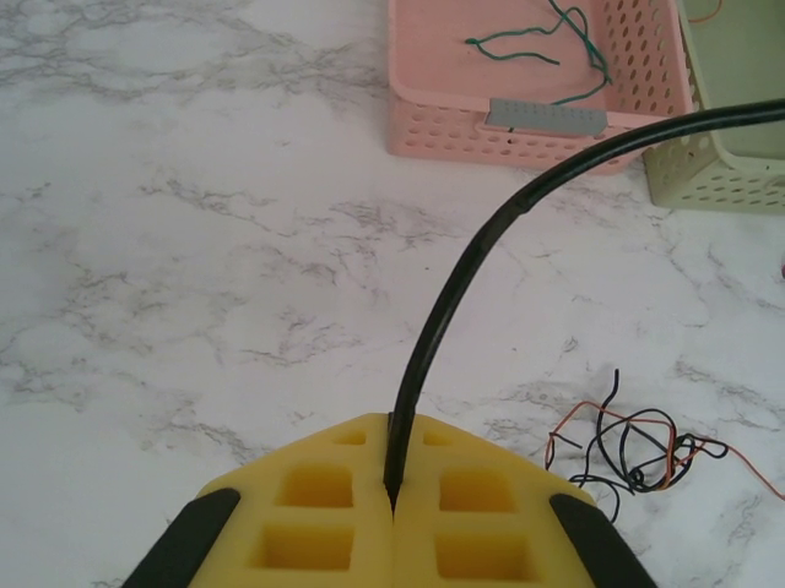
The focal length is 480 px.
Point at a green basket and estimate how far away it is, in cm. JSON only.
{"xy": [729, 170], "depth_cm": 33.0}
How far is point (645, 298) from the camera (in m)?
0.367
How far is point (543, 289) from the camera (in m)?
0.359
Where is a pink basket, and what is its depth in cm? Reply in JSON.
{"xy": [647, 61], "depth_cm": 37.4}
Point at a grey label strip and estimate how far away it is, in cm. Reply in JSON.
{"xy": [508, 113], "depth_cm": 30.4}
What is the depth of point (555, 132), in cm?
33.4
